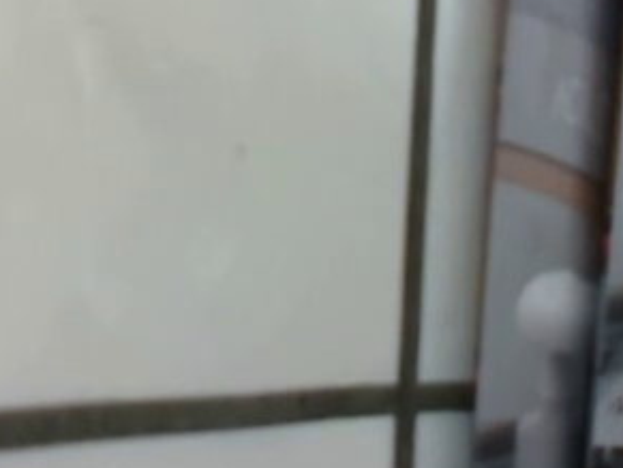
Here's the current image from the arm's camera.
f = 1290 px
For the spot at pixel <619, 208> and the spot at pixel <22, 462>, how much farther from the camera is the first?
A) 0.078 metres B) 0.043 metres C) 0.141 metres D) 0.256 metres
B

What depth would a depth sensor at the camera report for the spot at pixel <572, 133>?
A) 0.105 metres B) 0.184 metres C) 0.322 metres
B

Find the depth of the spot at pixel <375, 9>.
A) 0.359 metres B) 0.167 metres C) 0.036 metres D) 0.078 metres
B

